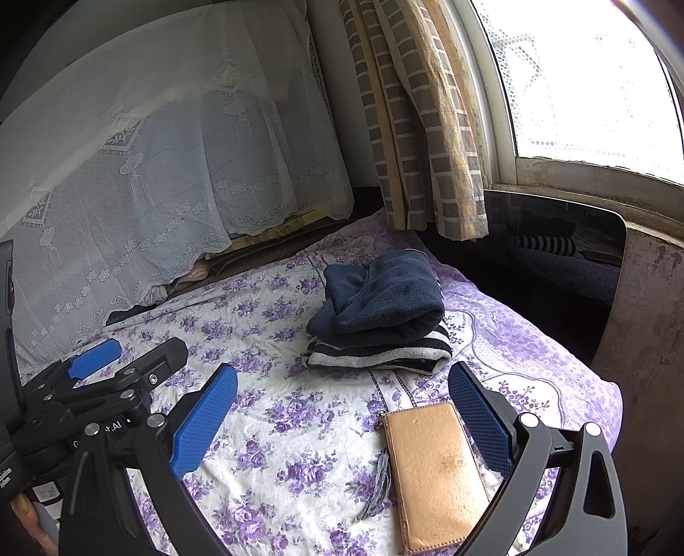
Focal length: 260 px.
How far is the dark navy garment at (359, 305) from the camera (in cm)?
34.6
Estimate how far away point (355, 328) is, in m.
0.318
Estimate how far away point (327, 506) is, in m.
0.190
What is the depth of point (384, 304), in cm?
31.7
